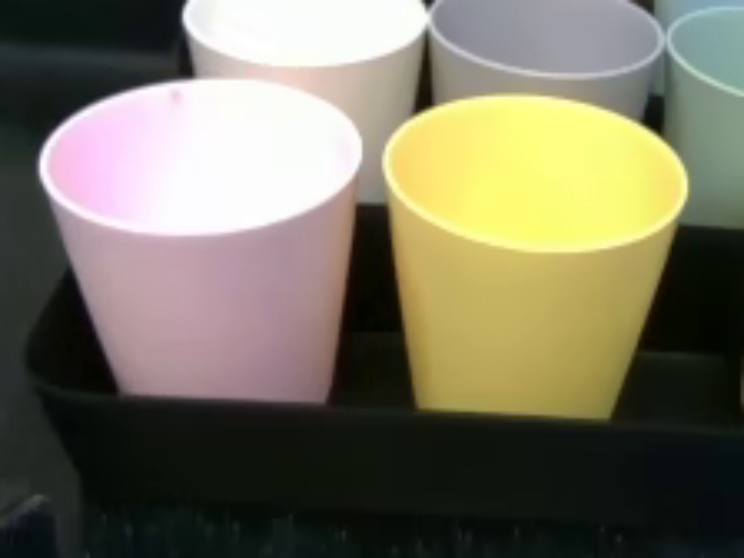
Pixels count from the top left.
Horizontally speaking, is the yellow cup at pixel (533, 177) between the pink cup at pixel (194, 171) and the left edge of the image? No.
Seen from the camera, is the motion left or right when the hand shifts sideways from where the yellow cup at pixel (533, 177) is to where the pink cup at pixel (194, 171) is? Left.
